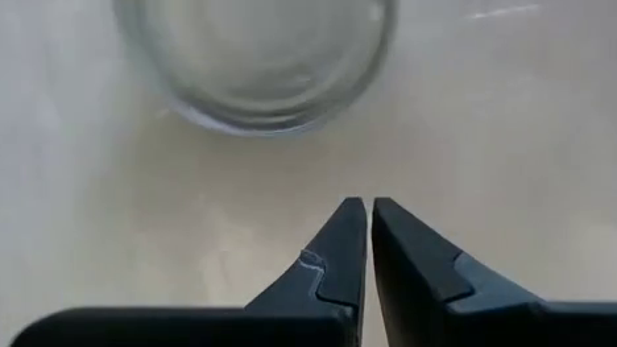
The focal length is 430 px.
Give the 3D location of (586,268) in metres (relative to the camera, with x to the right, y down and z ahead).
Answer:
(0.137, 0.047, 0.203)

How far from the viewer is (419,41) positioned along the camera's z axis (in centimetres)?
17.8

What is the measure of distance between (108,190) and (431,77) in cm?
14.0

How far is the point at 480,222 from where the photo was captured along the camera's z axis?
0.193 m

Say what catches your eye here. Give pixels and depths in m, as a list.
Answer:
- loose tin (255,20): 0.169 m

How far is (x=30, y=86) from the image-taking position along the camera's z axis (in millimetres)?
164

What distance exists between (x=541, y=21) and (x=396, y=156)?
9.2 cm

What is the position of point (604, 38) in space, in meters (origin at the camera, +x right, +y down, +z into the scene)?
(0.140, -0.064, 0.188)

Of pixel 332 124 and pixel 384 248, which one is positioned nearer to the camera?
pixel 384 248

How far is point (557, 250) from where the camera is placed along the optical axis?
199 mm

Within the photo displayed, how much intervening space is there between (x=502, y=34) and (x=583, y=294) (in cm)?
13.3

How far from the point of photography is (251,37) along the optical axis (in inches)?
6.70

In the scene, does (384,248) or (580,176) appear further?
(580,176)

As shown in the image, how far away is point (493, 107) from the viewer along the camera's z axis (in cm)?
18.6

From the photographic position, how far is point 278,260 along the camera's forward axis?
0.184 meters

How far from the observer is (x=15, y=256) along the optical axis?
171 mm

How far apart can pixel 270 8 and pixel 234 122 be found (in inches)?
1.89

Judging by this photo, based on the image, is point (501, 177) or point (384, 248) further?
point (501, 177)
